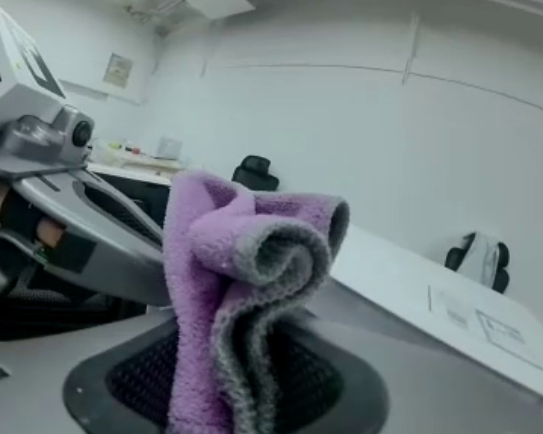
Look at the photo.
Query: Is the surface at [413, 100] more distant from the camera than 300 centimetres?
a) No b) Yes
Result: a
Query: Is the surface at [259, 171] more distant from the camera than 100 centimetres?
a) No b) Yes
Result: b
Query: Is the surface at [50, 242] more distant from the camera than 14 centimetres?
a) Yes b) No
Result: b
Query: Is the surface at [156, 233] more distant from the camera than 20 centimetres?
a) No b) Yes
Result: a
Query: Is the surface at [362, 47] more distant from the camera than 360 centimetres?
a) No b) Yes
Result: a
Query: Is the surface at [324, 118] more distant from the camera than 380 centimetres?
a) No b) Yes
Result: a
